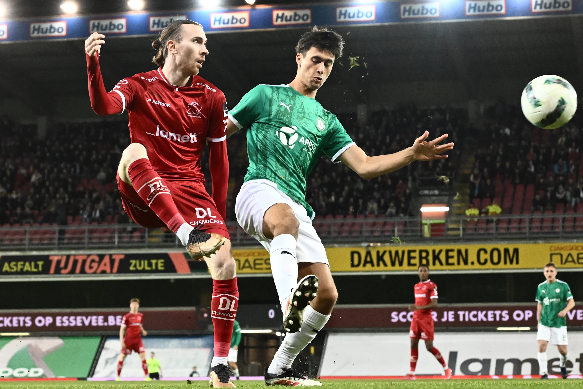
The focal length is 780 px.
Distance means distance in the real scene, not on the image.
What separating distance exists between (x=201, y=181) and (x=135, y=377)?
17.7 metres

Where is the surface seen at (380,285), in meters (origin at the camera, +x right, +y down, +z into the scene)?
(2.97, 3.03, 26.19)

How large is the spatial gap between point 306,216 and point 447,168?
24.5 metres

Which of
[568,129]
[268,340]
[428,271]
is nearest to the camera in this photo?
[428,271]

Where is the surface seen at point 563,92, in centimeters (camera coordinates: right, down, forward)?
(284, -107, 816)

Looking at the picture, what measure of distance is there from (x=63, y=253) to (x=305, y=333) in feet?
69.2

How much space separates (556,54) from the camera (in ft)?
102

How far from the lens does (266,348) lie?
25.4m

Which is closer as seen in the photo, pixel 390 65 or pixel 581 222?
pixel 581 222

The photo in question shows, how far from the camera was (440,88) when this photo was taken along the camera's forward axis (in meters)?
34.1

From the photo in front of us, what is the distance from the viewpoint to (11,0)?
2813cm

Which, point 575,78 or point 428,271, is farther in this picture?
point 575,78

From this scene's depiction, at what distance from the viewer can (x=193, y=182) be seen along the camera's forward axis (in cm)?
630

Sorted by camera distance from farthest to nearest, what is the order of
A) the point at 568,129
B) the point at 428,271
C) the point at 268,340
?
the point at 568,129, the point at 268,340, the point at 428,271

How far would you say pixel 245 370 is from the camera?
2493cm

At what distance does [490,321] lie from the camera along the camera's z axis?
907 inches

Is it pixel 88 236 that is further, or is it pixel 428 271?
pixel 88 236

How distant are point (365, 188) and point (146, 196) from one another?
78.1ft

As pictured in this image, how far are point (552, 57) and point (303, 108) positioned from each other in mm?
27367

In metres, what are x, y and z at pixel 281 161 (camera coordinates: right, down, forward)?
(-0.08, -0.26, 6.29)

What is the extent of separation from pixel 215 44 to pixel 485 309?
1430 cm

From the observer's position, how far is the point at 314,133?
21.5 ft

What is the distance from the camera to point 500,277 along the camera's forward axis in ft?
82.6
